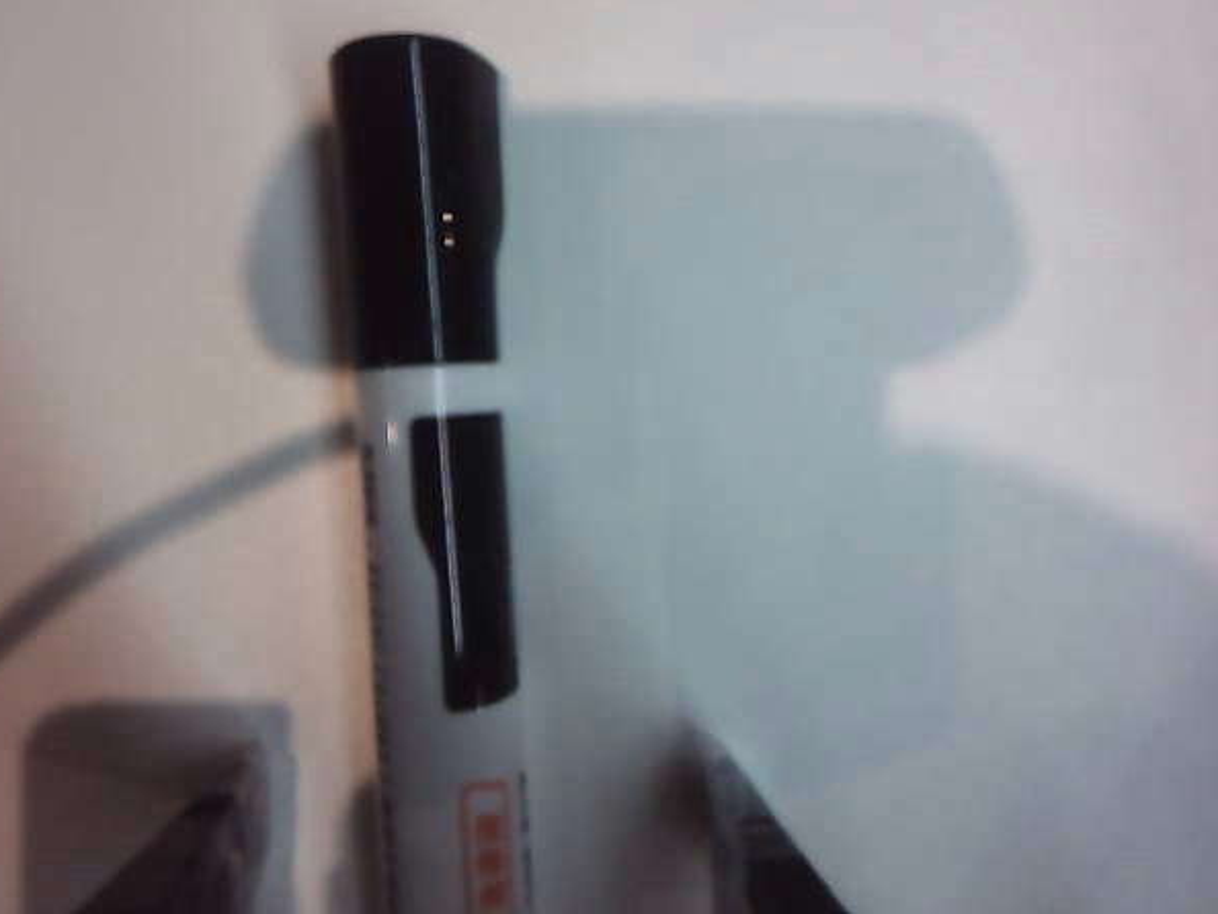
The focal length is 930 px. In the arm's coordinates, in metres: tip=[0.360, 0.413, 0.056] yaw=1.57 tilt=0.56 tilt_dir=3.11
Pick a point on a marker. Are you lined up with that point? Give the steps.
Marker: at (413, 95)
Going straight down, the gripper lands at: (486, 781)
Error right in the picture: about -0.007 m
Error up in the picture: about 0.067 m
Picture right, in the arm's axes = (cos(yaw), sin(yaw)) = (cos(1.57), sin(1.57)) = (0.001, 1.000)
Picture up, in the arm's axes = (-sin(yaw), cos(yaw)) = (-1.000, 0.001)
Move = error right * picture right + error up * picture up = -0.007 * (0.001, 1.000) + 0.067 * (-1.000, 0.001) = (-0.067, -0.007) m
Goal = tip + move = (0.360, 0.413) + (-0.067, -0.007) = (0.293, 0.406) m
Length of the move = sqrt((-0.067)^2 + (-0.007)^2) = 0.067 m
Lined up (within 0.02 m)? 0.067 >= 0.02, so no
